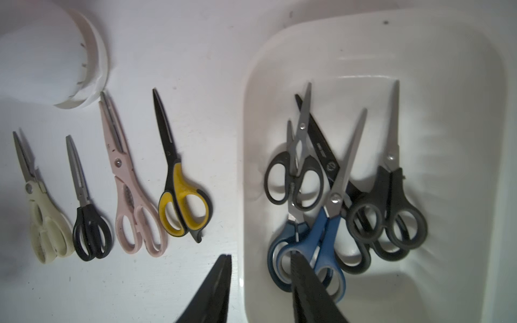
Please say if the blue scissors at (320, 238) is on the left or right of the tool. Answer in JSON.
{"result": "right"}
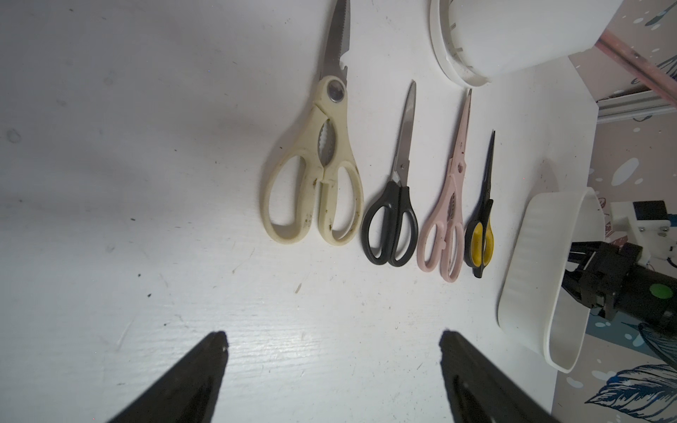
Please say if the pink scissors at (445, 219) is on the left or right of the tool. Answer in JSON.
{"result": "right"}
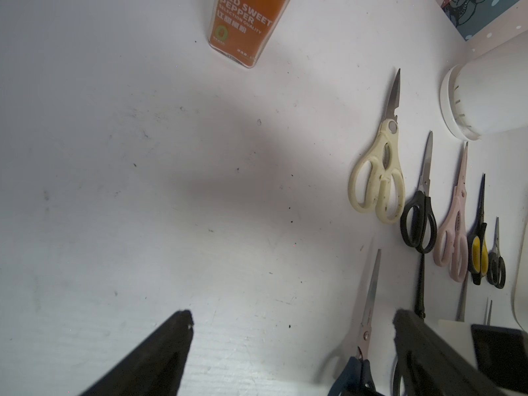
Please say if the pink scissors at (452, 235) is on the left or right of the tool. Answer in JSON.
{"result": "right"}
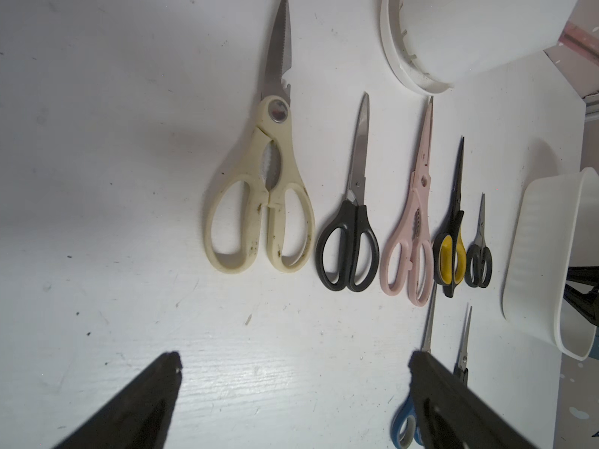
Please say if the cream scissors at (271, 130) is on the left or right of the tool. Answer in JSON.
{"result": "left"}
